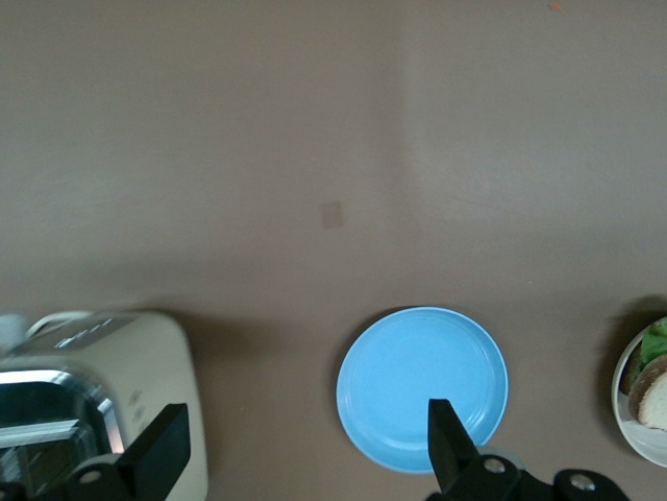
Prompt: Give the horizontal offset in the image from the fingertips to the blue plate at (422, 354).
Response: 11.0 cm right.

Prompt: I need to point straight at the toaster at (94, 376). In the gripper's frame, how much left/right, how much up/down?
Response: 16.6 cm left and 3.6 cm down.

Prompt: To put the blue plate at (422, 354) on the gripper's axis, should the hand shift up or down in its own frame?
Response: Down.

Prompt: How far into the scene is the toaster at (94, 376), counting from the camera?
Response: 29.0 cm.

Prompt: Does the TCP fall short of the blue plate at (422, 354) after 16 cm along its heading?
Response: Yes.

